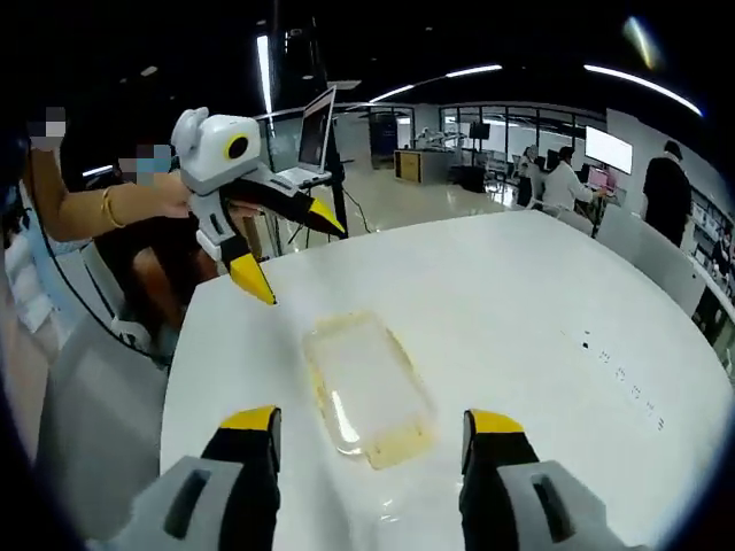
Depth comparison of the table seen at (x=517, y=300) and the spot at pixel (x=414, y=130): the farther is the spot at pixel (x=414, y=130).
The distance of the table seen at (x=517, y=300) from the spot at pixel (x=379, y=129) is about 5.9 m.
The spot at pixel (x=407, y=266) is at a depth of 0.4 m.
